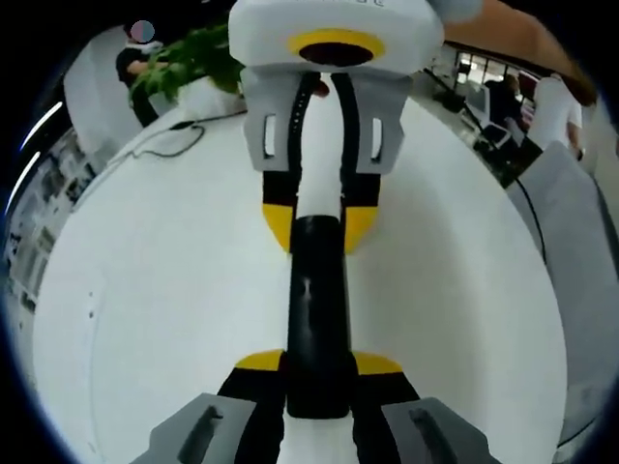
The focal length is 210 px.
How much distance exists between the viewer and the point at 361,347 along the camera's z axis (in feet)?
0.419

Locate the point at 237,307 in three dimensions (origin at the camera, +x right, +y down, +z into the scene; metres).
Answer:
(-0.063, 0.045, 0.144)

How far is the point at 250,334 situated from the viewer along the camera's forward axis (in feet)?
0.435

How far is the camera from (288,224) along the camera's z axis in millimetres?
135

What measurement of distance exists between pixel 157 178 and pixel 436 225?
0.428 metres

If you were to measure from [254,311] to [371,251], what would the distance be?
0.350 feet

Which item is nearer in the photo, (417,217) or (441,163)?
(417,217)

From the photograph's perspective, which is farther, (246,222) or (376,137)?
(376,137)

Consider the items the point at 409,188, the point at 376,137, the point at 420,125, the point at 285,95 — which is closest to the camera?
the point at 285,95

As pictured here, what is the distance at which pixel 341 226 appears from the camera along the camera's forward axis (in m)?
0.146

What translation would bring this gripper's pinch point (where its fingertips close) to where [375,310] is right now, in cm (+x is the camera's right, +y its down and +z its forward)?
(4.4, -0.5, 1.8)

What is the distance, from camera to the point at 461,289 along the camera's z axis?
0.147 metres

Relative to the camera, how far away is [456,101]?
2.341 meters

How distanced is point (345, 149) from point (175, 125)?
626 millimetres

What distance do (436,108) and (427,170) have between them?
3.935 metres

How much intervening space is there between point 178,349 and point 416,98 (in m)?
4.609

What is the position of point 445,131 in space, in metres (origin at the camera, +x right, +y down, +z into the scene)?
(0.284, -0.264, 0.339)

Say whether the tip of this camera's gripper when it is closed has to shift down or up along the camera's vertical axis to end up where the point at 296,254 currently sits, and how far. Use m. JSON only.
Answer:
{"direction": "up", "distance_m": 0.047}

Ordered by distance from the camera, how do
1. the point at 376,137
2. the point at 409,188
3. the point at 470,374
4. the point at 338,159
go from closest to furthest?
1. the point at 470,374
2. the point at 409,188
3. the point at 338,159
4. the point at 376,137

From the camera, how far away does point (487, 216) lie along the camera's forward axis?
0.195 metres

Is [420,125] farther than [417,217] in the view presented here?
Yes

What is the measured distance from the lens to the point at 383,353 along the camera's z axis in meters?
0.124

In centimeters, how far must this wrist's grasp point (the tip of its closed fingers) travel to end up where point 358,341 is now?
3.3

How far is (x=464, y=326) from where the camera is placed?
12.8 cm

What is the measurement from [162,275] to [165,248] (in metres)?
0.032

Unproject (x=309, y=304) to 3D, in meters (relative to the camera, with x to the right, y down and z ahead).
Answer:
(-0.006, 0.033, 0.121)

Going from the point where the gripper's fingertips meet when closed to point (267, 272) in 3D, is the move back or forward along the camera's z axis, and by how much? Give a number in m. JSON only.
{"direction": "forward", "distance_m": 0.037}
